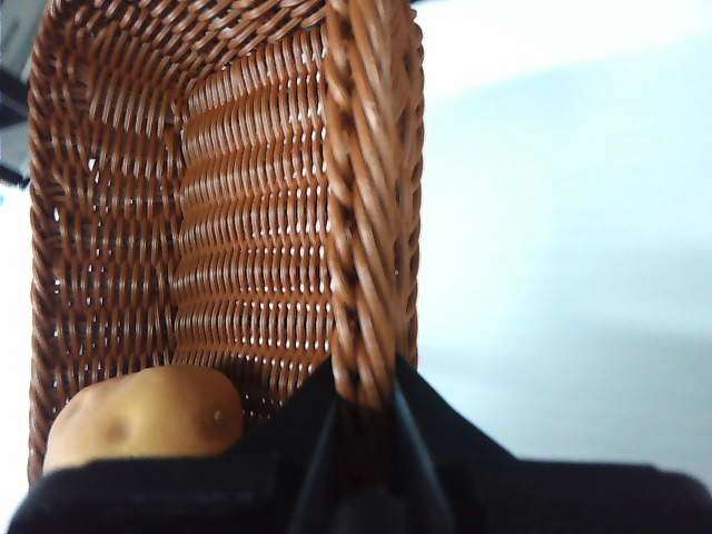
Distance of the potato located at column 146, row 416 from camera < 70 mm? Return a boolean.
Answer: false
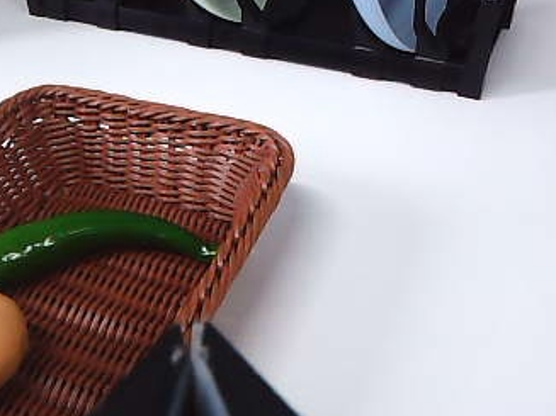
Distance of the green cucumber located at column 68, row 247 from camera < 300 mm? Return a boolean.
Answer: false
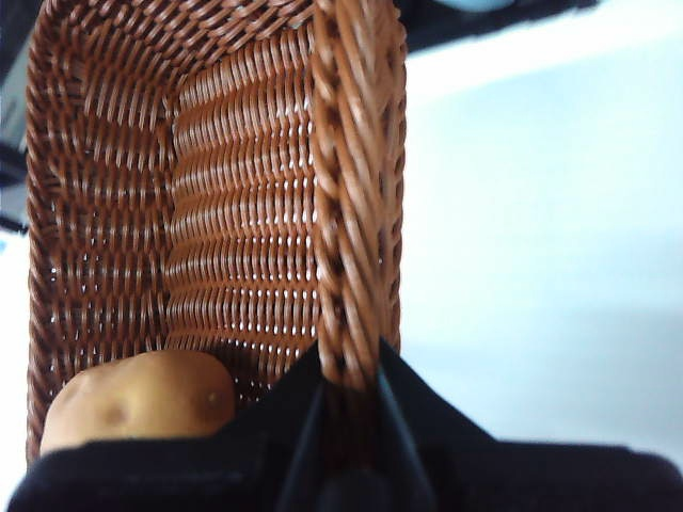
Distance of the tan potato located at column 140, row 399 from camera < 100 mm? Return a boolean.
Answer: false
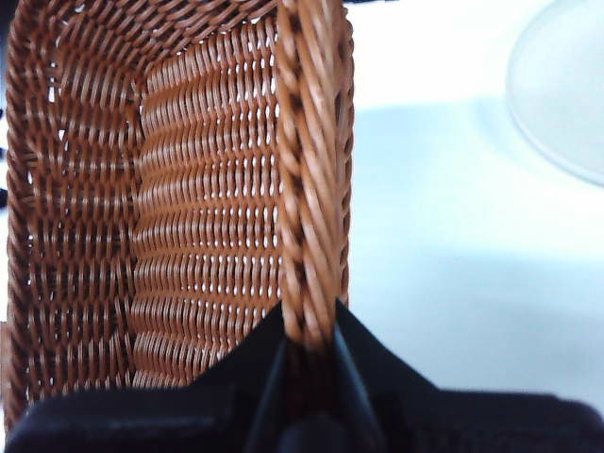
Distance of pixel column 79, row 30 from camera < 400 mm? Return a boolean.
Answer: true
